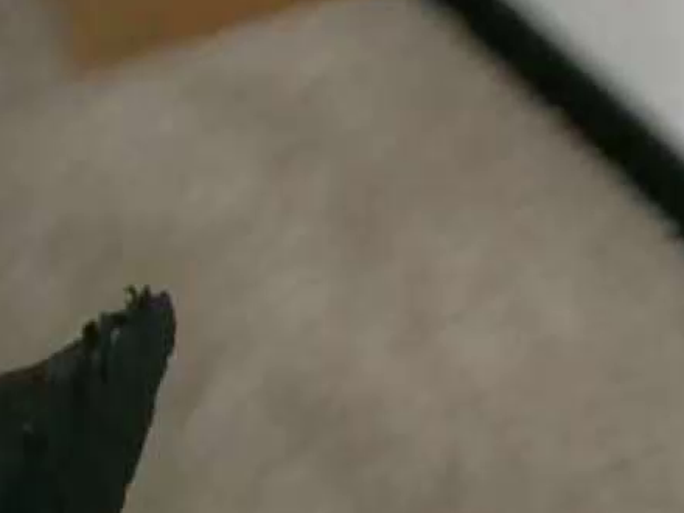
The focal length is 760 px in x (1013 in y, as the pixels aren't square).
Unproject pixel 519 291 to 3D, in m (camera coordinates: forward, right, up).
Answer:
(0.470, 0.113, -0.017)

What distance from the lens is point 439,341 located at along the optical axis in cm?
42.9

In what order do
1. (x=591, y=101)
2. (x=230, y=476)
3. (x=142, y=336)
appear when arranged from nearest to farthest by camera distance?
(x=142, y=336), (x=230, y=476), (x=591, y=101)

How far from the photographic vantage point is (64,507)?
3.69 inches

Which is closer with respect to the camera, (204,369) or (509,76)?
(204,369)

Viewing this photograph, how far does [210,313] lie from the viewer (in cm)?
39.9

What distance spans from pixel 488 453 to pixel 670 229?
0.821 feet

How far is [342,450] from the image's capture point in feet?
1.218

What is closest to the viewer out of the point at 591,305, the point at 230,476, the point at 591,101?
the point at 230,476

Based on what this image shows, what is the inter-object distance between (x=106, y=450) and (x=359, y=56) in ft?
1.585

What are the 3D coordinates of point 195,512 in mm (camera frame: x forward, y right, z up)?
(334, -63, -84)

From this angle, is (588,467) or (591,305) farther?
(591,305)

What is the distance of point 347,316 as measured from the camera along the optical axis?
42.2 cm

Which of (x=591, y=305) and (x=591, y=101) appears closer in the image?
(x=591, y=305)

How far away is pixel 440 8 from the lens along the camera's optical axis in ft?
2.098

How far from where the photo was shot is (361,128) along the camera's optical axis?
20.43 inches

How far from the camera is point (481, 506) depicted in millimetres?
372

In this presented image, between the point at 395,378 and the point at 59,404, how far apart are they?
319mm

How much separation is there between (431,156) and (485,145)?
0.163 feet

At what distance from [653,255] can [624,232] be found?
25mm

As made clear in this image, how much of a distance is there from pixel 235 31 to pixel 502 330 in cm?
24.5

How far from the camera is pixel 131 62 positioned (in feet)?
1.617

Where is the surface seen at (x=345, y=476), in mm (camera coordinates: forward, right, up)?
(364, 3, -80)
